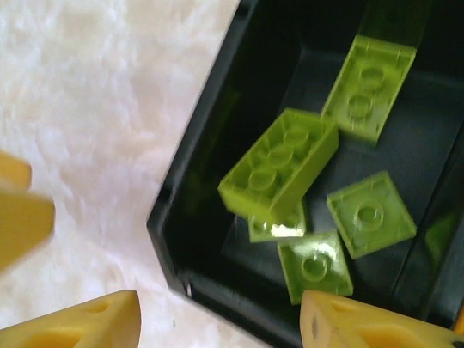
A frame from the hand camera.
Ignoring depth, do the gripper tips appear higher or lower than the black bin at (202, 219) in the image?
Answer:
Lower
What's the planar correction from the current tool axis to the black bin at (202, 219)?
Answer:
9 millimeters left, 26 millimeters down
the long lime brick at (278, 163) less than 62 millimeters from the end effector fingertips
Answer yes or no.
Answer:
No
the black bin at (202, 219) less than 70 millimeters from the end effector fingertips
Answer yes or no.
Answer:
No
